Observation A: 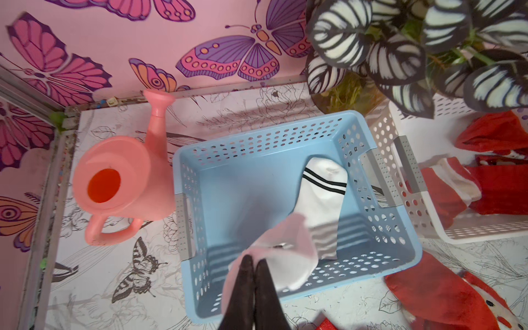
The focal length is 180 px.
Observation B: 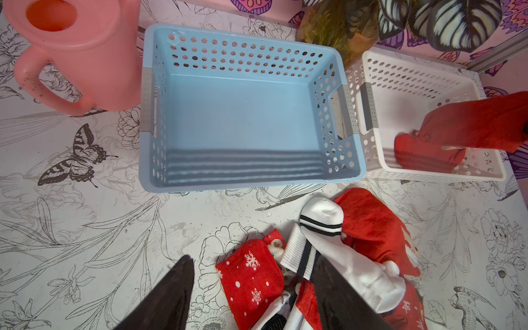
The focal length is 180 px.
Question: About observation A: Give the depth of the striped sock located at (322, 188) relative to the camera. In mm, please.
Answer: 327 millimeters, roughly.

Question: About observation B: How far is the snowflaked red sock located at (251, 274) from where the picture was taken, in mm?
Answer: Depth: 252 millimeters.

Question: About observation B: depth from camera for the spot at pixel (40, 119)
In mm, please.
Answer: Depth: 257 millimeters.

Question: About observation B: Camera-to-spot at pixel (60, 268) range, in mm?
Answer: 225 millimeters.

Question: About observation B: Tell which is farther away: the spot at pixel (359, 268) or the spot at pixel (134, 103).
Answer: The spot at pixel (134, 103) is further.

